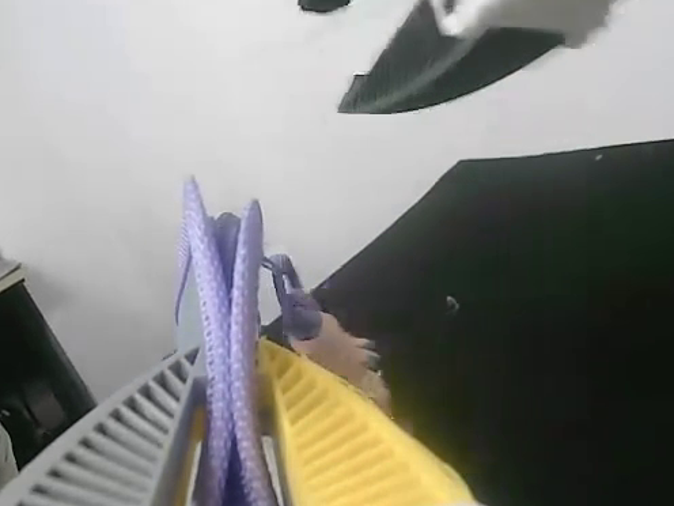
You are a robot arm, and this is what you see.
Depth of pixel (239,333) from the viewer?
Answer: Around 11.8 cm
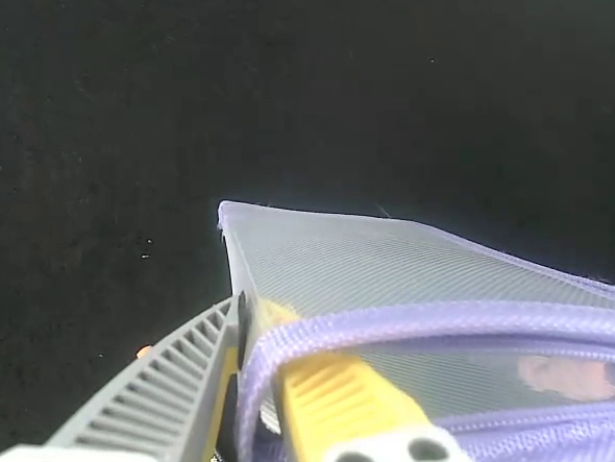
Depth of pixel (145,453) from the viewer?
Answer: Around 7.7 cm
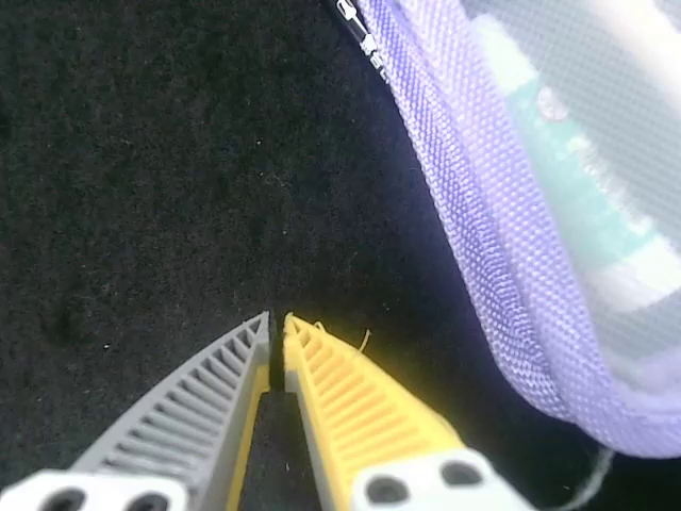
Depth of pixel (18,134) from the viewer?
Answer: Around 14.5 cm
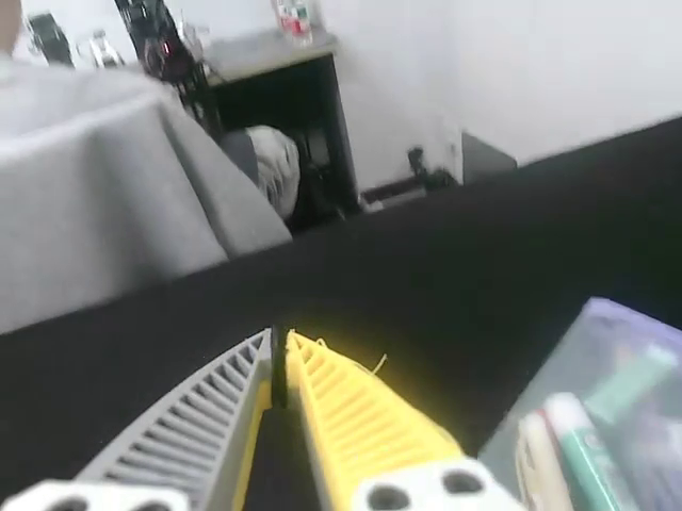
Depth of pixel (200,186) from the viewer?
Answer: Around 61.4 cm
